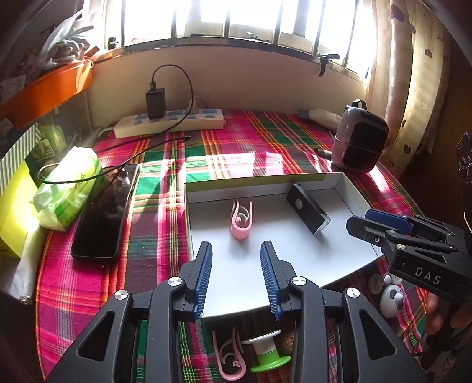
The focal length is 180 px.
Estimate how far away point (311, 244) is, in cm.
20.1
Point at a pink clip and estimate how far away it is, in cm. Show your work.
Position in the image: (241, 220)
Opposite edges: (231, 218), (252, 220)
Size in pixels = √((252 − 231)² + (220 − 218)²) = 21 px
Physical size ≈ 2.2 cm
Depth = focal length × physical size / size in pixels = 180 × 2.2 / 21 = 18.9 cm
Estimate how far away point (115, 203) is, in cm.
20.3
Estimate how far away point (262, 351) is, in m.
0.102
